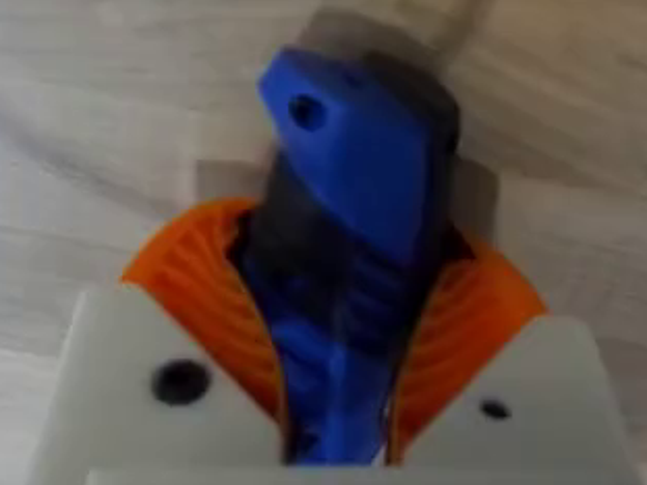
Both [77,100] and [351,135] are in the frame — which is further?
[77,100]

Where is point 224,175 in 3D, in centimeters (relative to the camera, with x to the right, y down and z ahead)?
(-2.6, -1.8, 19.9)

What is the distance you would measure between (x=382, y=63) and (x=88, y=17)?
7.1cm

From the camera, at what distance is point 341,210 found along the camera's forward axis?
0.17m

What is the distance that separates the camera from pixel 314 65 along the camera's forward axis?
16.7cm

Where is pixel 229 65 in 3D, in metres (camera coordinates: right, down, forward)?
(-0.023, -0.043, 0.183)

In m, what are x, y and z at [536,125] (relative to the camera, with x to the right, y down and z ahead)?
(0.053, -0.029, 0.186)

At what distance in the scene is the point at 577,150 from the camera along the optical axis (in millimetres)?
189

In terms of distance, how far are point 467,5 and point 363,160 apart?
4.5 cm

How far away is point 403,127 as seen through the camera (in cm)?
16.2

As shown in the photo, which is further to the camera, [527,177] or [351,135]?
[527,177]

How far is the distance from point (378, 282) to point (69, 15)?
0.10m

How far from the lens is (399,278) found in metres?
0.17

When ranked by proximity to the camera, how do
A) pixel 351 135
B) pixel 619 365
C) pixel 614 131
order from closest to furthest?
pixel 351 135 < pixel 614 131 < pixel 619 365

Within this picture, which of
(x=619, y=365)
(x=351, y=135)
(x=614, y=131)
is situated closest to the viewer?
(x=351, y=135)

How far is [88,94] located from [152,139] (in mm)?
19

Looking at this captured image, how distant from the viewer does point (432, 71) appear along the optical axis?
180mm

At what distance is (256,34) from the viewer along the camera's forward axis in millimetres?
178

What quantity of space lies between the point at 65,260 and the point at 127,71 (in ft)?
0.20

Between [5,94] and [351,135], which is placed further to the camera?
[5,94]

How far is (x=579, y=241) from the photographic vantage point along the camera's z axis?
0.20 m

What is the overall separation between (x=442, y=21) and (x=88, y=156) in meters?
0.10

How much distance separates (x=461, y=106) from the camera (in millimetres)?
185
